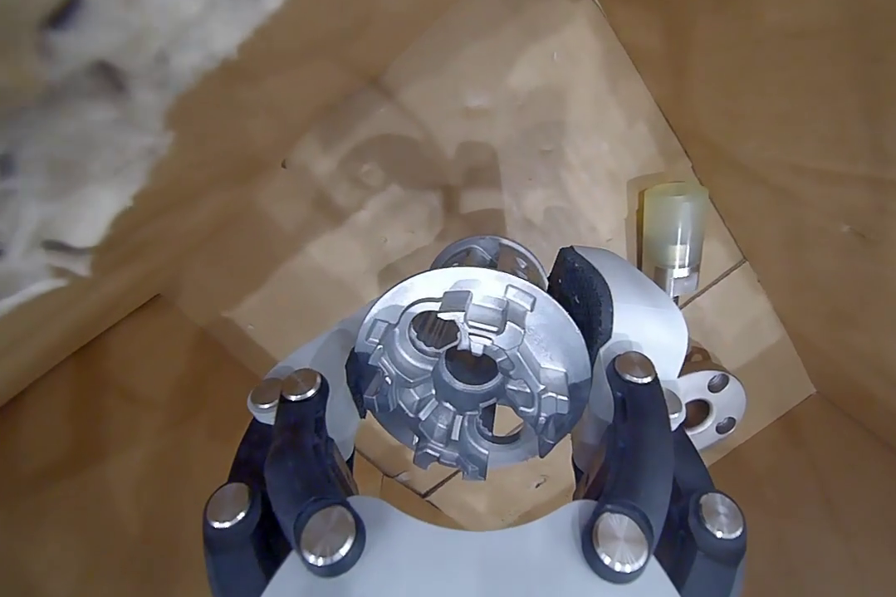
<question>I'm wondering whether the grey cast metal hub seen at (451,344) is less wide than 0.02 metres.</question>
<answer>no</answer>
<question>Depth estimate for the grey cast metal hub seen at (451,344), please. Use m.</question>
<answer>0.097</answer>
